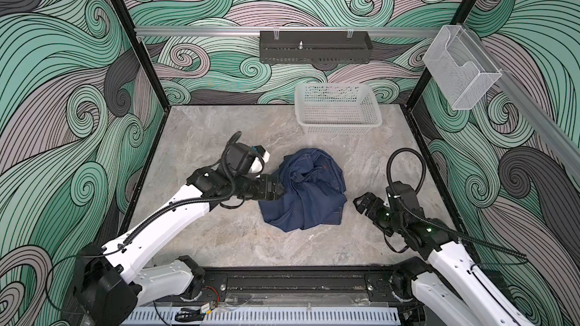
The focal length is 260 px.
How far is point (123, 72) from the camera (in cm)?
95.4
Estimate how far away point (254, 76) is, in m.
1.177
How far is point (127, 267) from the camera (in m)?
0.396
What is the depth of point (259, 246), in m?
0.829
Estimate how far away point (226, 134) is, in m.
1.139
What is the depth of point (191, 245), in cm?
83.0
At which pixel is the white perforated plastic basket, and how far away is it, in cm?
(321, 108), 123.9 cm
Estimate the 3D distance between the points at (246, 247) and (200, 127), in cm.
56.8
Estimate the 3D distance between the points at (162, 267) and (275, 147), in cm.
61.6
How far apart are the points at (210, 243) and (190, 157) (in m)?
0.365
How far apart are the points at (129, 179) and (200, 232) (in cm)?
36.7
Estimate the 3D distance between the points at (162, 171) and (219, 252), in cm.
39.6
